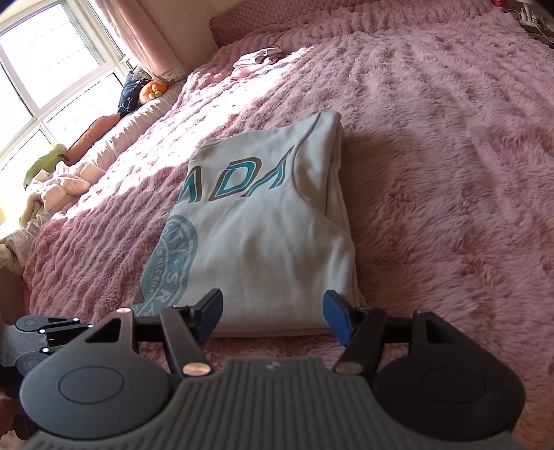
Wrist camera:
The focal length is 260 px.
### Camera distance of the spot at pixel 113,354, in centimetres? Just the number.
5.4

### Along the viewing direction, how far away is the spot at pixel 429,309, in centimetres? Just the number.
14.0

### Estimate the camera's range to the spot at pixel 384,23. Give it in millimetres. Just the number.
940

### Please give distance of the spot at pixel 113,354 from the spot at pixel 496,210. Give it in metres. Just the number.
0.247

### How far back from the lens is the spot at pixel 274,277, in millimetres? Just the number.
185

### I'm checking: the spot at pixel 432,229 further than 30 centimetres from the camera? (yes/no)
no

